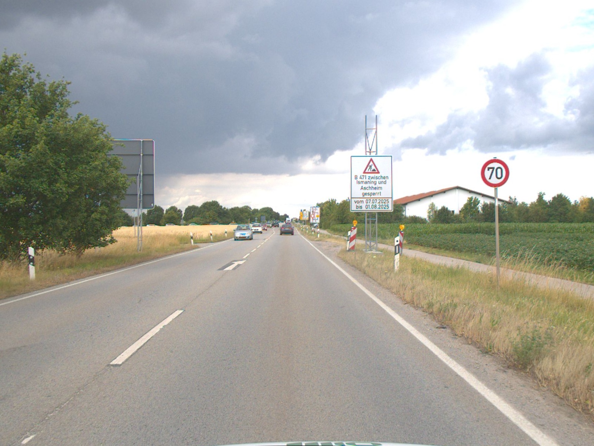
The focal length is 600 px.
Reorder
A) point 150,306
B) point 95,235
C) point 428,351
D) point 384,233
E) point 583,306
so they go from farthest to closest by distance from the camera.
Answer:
point 384,233
point 95,235
point 150,306
point 583,306
point 428,351

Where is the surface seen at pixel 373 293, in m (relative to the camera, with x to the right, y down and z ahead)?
(1.65, 1.45, 12.86)

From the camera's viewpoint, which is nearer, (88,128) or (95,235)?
(88,128)

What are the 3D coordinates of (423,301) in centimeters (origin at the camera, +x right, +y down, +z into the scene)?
(231, 137, 1091)

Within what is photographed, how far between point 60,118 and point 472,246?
820 inches

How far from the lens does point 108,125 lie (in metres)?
21.5

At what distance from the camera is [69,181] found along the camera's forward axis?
1974 cm

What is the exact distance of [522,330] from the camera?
273 inches

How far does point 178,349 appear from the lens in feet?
23.5

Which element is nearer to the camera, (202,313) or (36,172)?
(202,313)

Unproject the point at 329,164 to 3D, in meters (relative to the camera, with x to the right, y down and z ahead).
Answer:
(1.53, -2.62, 28.05)

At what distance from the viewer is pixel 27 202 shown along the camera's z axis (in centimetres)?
2170

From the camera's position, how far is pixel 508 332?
6.89 m

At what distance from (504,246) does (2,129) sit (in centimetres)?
2083

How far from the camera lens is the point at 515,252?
2565 cm

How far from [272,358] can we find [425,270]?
9343 mm

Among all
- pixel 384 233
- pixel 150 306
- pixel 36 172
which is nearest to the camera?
pixel 150 306

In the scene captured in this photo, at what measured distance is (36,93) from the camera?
66.8 ft

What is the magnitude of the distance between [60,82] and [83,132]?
2372mm

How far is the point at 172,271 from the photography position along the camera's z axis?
18796 millimetres

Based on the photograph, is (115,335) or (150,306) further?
(150,306)

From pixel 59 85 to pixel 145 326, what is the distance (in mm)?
15418

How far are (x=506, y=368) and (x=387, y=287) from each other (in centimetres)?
783
